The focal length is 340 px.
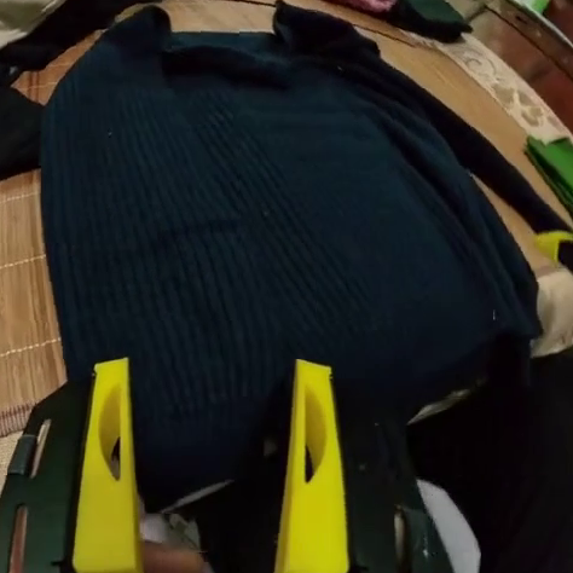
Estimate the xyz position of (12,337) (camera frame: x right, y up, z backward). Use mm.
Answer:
(-202, -29, -197)

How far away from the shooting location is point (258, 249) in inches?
11.96

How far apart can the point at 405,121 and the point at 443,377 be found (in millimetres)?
412

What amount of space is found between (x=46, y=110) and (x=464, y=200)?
0.52 metres

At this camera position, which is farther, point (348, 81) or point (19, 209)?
point (348, 81)

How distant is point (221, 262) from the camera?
0.28 metres

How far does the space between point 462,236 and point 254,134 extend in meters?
0.29

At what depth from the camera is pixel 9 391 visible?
0.18m

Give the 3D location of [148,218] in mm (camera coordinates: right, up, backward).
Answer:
(-116, 63, -280)

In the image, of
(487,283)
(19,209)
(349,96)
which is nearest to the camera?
(19,209)

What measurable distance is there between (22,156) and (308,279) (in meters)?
0.31

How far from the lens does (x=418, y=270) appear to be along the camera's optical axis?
1.205ft

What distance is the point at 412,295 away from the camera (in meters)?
0.34

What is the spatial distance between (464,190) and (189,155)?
377 millimetres

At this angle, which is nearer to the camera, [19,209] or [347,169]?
[19,209]

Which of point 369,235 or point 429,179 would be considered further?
point 429,179

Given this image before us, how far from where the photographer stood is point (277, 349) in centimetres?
25.5

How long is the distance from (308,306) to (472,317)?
20.9cm

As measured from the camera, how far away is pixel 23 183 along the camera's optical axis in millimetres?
275

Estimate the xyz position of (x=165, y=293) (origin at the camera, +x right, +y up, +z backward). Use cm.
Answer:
(-9.1, -0.3, -24.8)

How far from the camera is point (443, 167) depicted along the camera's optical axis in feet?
1.57

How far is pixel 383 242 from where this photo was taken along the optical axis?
0.37 metres

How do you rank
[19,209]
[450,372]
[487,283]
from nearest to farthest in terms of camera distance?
1. [19,209]
2. [450,372]
3. [487,283]
